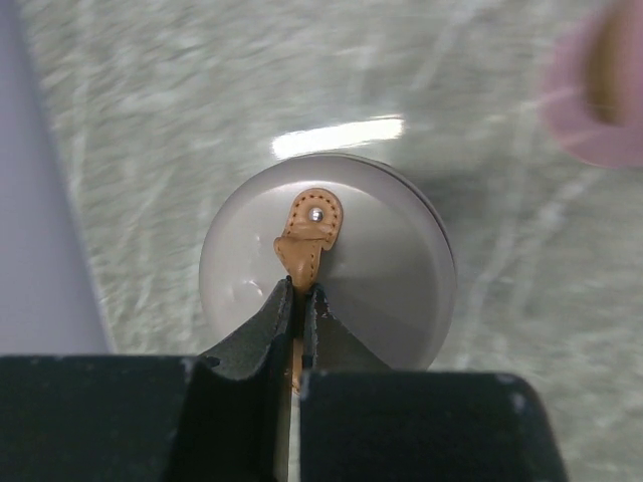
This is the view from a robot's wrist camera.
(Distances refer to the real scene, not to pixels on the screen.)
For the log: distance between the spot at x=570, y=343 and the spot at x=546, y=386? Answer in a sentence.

The spot at x=570, y=343 and the spot at x=546, y=386 sit about 39 millimeters from each other.

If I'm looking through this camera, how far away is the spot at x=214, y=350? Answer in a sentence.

The spot at x=214, y=350 sits 83 millimeters from the camera.

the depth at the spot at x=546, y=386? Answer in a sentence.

In this image, the depth of the spot at x=546, y=386 is roughly 305 millimeters.

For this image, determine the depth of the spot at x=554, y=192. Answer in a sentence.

Measured from the camera, the spot at x=554, y=192 is 276 millimeters away.

